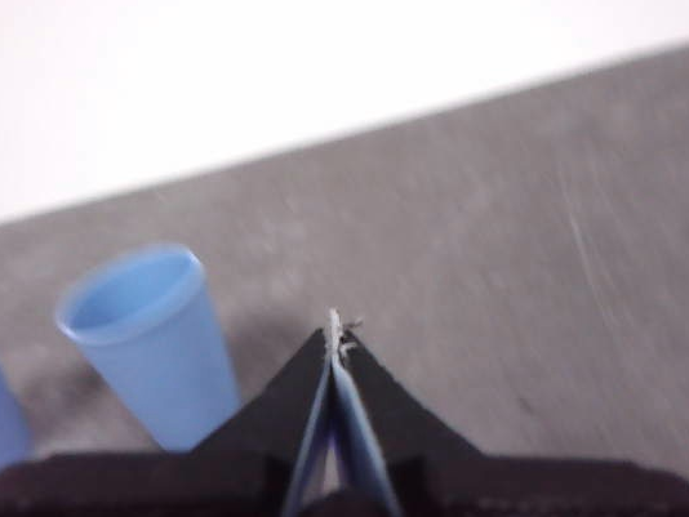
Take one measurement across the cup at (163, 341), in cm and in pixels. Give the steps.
Real size ≈ 7.2 cm
Edge pixels: (111, 386), (211, 300)
Size in pixels = √((211 - 111)² + (386 - 300)²) = 132 px
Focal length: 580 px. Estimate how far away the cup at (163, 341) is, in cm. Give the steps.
Distance from the camera = focal length × real size / size in pixels = 580 × 7.2 / 132 = 31.6 cm
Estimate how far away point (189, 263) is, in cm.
35.6
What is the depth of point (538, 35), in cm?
72.1
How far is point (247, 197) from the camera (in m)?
0.69
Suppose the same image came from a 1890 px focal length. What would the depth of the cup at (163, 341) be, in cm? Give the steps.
Distance from the camera = focal length × real size / size in pixels = 1890 × 7.2 / 132 = 103.1 cm
